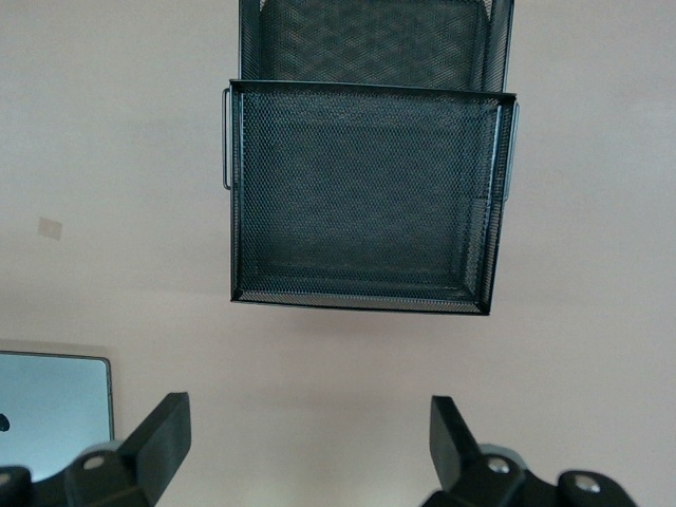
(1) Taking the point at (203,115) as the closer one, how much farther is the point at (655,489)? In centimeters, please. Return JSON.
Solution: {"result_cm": 8.9}
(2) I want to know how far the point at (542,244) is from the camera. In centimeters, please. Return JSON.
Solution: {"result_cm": 53.0}
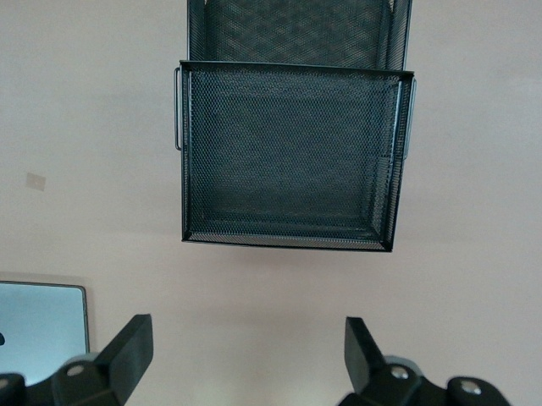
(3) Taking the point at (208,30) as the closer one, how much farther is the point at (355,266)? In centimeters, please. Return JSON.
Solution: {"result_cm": 8.5}
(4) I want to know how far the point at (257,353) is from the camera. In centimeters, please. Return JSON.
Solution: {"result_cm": 58.4}
